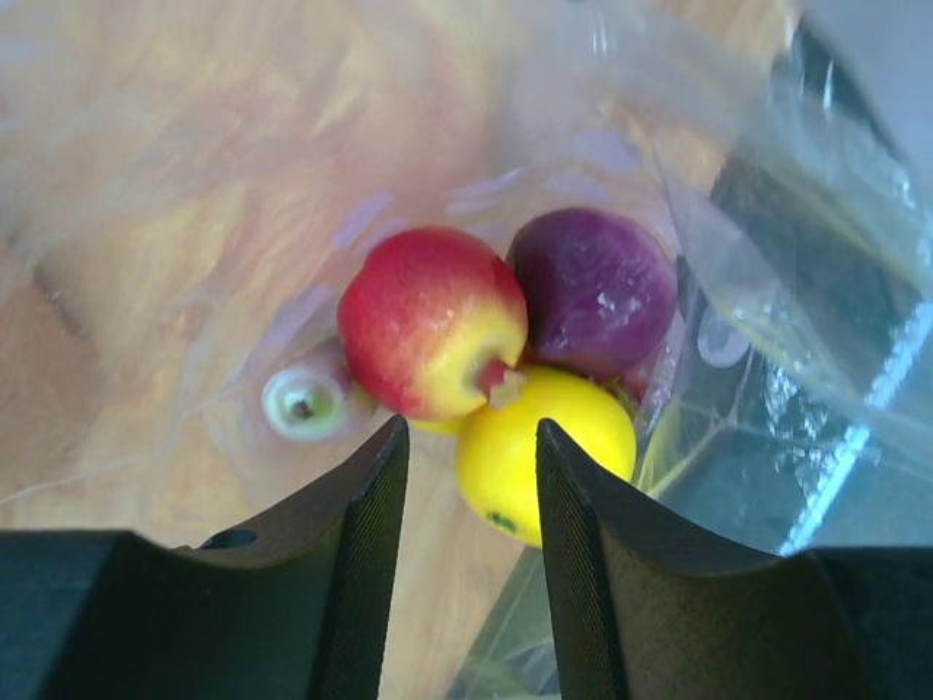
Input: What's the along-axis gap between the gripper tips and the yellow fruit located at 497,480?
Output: 3.0 cm
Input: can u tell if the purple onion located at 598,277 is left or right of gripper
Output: right
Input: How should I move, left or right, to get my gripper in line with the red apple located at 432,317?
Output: left
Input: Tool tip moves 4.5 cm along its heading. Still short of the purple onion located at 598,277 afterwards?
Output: yes
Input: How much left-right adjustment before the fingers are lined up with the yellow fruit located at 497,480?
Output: 1.0 cm to the right
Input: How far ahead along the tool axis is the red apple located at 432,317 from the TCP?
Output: 6.5 cm
